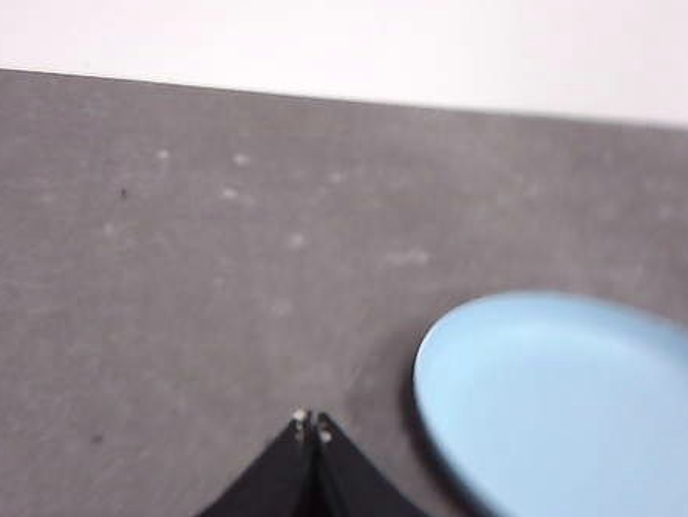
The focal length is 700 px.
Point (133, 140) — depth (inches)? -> 23.6 in
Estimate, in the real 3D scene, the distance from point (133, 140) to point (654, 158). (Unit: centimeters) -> 55.8 cm
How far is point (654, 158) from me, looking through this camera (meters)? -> 0.800 m
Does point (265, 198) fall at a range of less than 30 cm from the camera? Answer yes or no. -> no
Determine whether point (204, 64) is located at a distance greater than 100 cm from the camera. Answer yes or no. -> no
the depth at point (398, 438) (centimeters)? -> 32.9 cm
